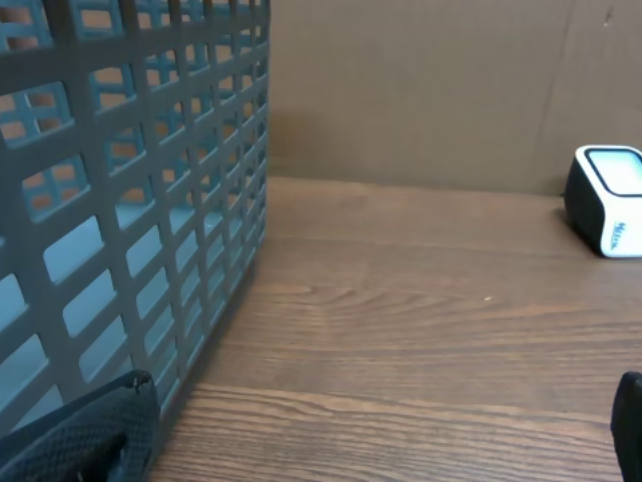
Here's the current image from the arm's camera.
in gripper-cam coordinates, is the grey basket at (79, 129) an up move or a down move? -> up
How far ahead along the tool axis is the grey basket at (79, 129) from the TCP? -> approximately 0.062 m
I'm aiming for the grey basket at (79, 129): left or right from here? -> left
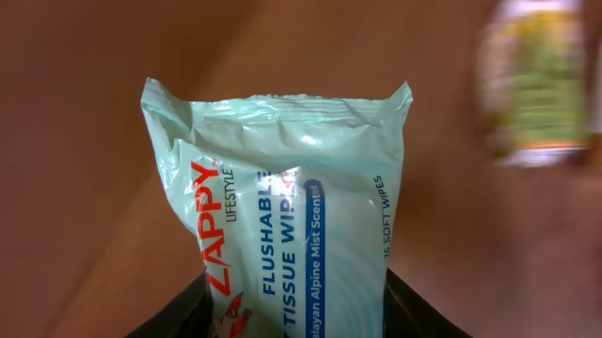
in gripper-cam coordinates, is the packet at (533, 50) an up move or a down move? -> up
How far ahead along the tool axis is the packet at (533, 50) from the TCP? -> approximately 0.161 m
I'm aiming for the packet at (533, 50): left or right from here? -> right
